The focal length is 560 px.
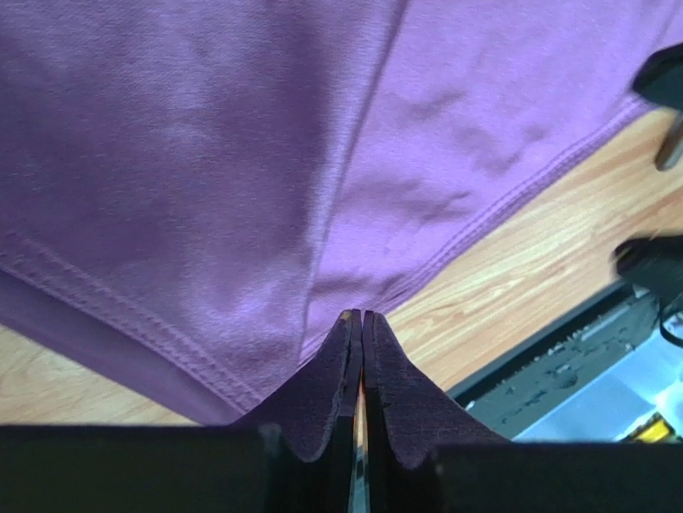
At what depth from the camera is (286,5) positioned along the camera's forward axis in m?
0.119

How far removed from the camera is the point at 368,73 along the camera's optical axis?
5.53 inches

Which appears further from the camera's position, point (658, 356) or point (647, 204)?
point (658, 356)

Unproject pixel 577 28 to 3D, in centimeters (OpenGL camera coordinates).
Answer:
(7.6, 7.4, -17.7)

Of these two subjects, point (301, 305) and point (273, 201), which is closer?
point (273, 201)

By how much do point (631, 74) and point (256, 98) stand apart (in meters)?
0.159

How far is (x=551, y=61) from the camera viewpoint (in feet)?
0.592

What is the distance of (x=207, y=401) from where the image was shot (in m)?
0.187

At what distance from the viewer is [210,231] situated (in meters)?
0.146

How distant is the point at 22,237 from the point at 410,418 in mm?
91

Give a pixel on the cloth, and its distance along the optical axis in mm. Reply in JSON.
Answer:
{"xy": [194, 133], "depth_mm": 126}

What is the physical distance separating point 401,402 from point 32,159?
8.5cm

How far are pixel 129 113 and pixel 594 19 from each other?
149 millimetres

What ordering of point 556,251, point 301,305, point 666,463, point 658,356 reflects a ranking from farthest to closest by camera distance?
point 658,356 → point 556,251 → point 301,305 → point 666,463

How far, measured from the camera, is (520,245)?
0.255 meters

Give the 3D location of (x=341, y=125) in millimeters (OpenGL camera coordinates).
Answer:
(0, 34, -145)

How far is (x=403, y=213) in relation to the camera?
18.9 centimetres

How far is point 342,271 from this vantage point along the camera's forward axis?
0.189 metres
